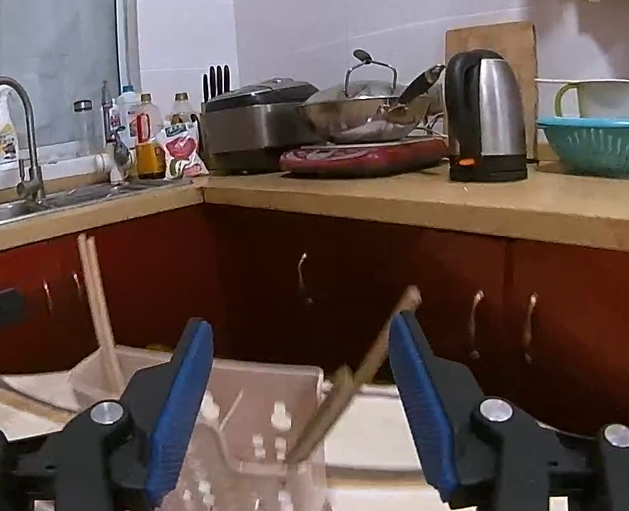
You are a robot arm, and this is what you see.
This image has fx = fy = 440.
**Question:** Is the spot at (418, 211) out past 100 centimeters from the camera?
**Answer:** No.

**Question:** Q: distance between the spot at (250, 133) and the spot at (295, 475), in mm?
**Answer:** approx 929 millimeters

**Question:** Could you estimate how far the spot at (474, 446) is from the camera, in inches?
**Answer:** About 3.0 inches.

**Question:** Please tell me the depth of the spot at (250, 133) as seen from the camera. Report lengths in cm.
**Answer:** Roughly 105.5 centimeters.

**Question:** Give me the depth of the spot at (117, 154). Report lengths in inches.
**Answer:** 48.6 inches, roughly.

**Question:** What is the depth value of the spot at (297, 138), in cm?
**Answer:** 109.7 centimeters or so.

